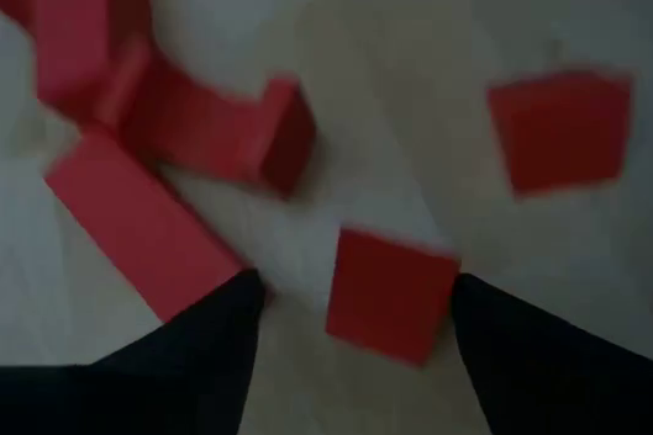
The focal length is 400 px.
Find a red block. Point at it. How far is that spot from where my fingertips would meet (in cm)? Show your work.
Where the fingertips would meet: at (355, 291), depth: about 10.9 cm
Red block: at (394, 277), depth: about 10.0 cm
Forward = object depth - fingertip depth = 10.0 - 10.9 = -0.9 cm
Right of the fingertips: about 0.9 cm
Down from the fingertips: about -0.5 cm
Straight-line distance = sqrt(forward^2 + right^2 + down^2) = sqrt((-0.9)^2 + 0.9^2 + (-0.5)^2) = 1.4 cm
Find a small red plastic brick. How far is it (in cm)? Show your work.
Pixel: (172, 258)
Edges: (104, 251), (172, 194)
Size in pixels = sqrt((172 - 104)^2 + (251 - 194)^2) = 89 px
Actual size: about 3.0 cm
Distance from the camera = focal length * actual size / size in pixels = 400 * 3.0 / 89 = 13.5 cm
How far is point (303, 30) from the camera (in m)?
0.15
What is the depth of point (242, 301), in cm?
8.5
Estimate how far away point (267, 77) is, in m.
0.15
